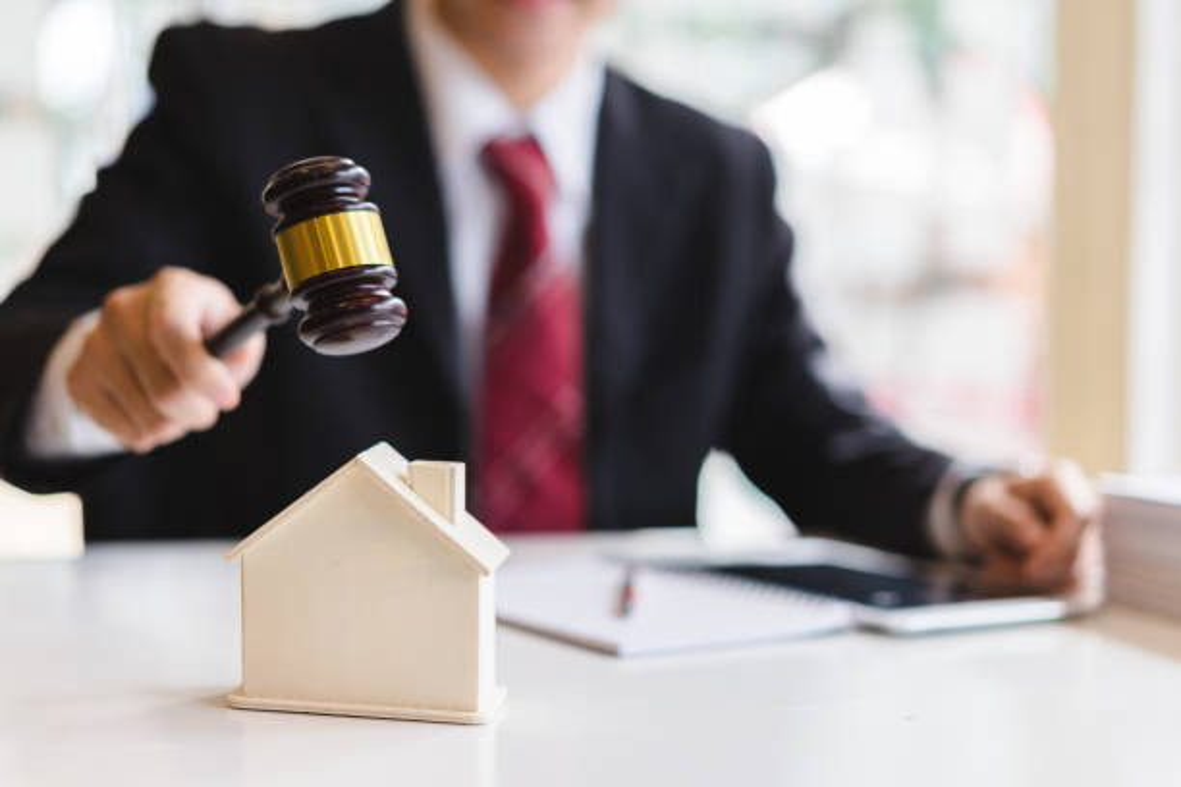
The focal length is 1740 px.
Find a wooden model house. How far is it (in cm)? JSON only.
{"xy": [373, 598], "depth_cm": 73.8}
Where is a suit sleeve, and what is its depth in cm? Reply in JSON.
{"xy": [819, 415], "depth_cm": 131.5}
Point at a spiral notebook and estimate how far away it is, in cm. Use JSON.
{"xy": [655, 608], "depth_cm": 91.5}
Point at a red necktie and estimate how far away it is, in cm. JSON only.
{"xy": [529, 361], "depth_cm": 125.2}
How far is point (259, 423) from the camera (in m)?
1.253
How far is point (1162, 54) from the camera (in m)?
1.423
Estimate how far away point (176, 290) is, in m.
0.861
